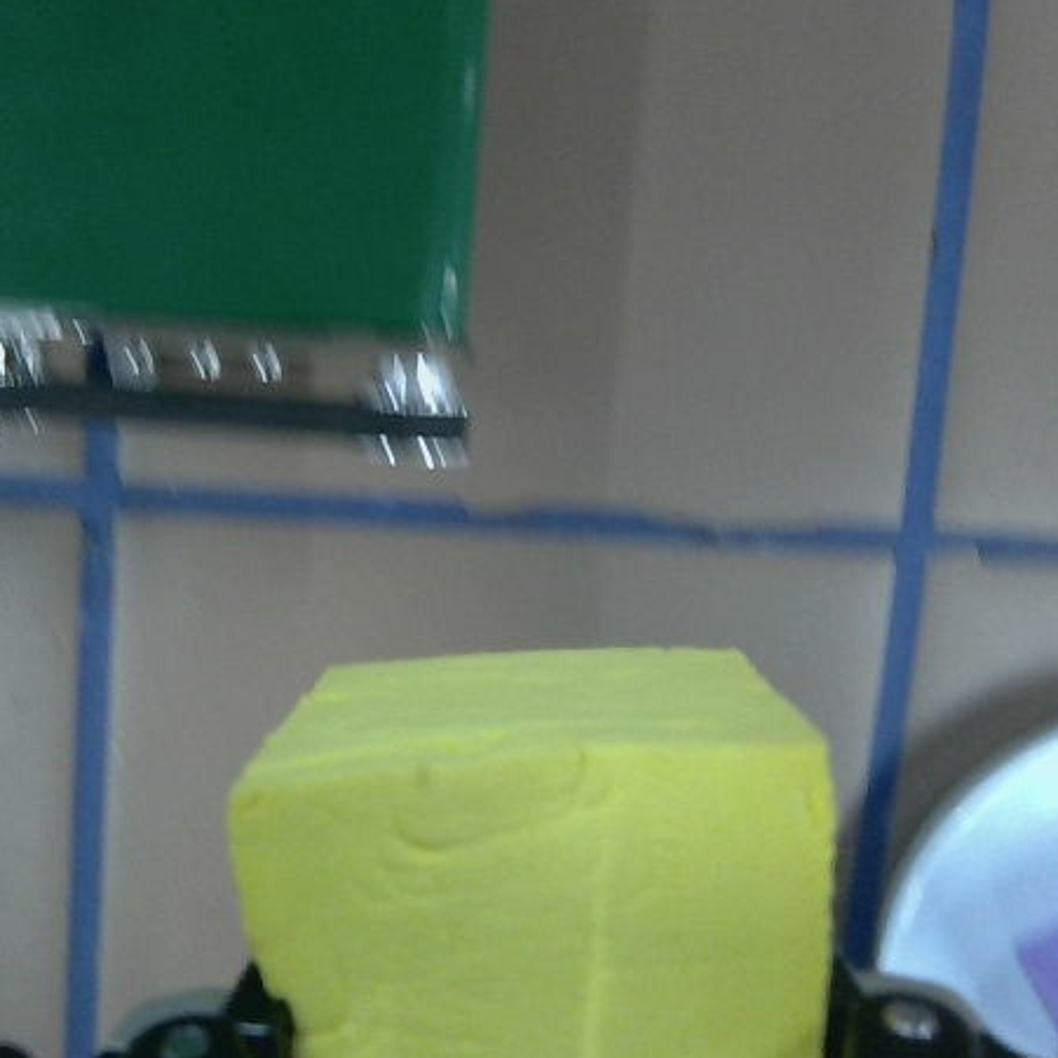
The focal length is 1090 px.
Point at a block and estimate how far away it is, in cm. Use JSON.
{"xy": [533, 862], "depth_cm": 11.6}
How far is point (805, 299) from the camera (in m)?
0.316
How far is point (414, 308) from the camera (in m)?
0.239
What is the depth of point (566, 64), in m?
0.304
